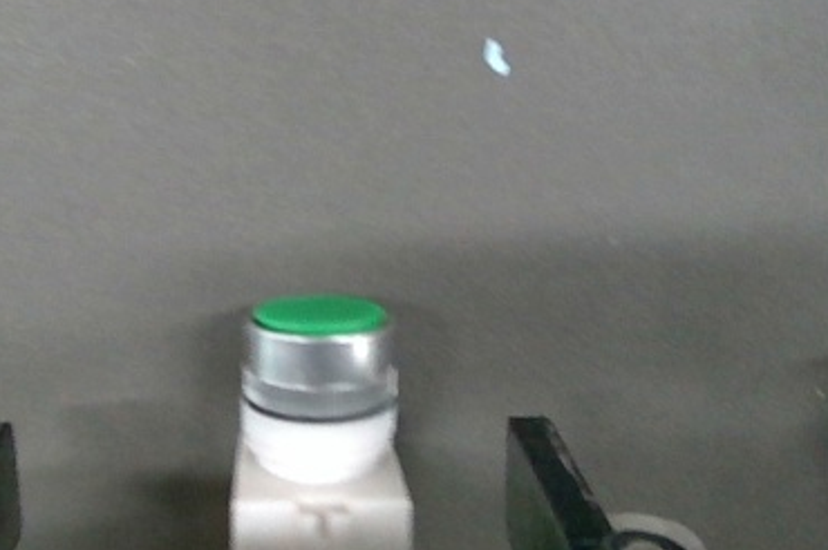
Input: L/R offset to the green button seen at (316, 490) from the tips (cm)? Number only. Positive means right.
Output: 1.0
